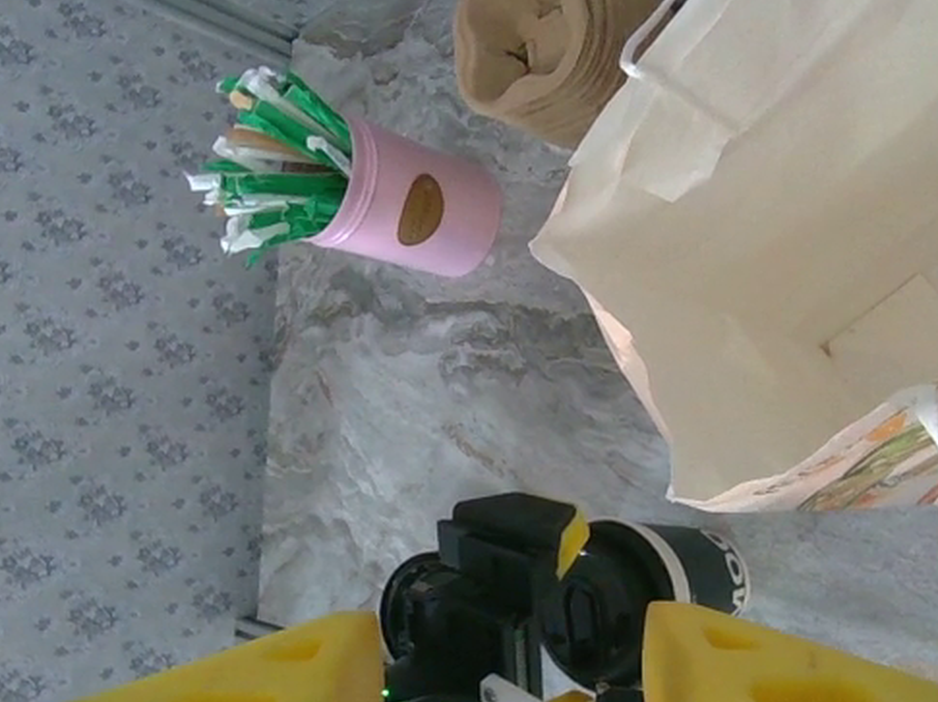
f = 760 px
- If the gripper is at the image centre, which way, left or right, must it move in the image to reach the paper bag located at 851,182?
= right
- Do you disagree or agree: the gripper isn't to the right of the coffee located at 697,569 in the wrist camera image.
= agree
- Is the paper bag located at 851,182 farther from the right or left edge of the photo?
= left
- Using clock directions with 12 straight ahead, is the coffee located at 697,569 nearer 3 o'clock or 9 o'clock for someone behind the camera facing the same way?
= 3 o'clock
